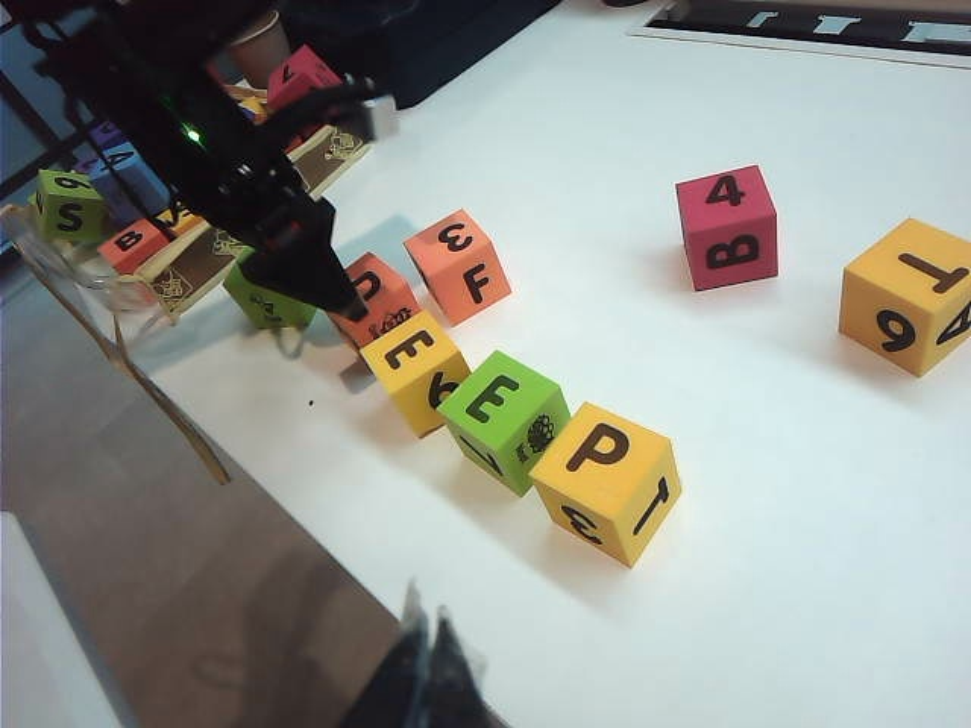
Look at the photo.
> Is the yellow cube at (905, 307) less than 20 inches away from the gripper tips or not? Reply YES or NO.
YES
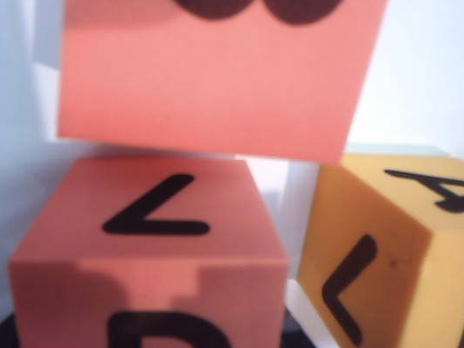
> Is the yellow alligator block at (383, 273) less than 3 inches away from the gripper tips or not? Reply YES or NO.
YES
